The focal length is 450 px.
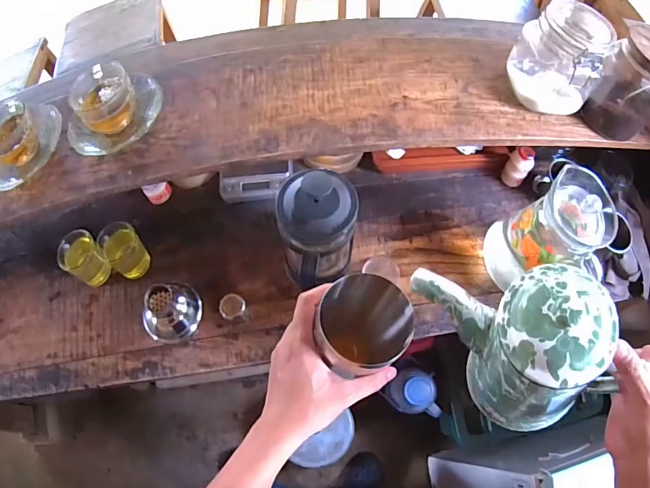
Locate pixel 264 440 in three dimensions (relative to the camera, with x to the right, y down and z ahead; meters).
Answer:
(-0.057, 0.171, 0.373)

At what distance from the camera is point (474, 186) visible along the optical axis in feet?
2.28

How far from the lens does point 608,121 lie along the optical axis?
56.4cm

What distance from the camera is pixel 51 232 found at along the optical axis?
26.75 inches

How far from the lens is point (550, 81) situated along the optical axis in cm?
56.1

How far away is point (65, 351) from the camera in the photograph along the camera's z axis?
584 mm

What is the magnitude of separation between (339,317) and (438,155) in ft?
1.31

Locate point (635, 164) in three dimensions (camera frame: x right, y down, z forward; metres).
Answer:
(0.525, -0.160, 0.643)

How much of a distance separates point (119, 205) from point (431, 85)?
0.51 m

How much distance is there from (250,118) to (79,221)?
1.161ft

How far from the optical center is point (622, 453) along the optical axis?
0.29 metres

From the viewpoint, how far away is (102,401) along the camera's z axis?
1392 millimetres

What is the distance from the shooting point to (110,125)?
51.5 cm

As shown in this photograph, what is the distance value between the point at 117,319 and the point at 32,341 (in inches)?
6.50

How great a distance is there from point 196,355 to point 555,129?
587mm

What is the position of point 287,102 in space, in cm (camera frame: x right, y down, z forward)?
(-5.1, -18.3, 56.5)

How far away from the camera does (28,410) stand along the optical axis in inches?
51.44

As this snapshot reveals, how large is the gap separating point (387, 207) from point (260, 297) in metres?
0.23
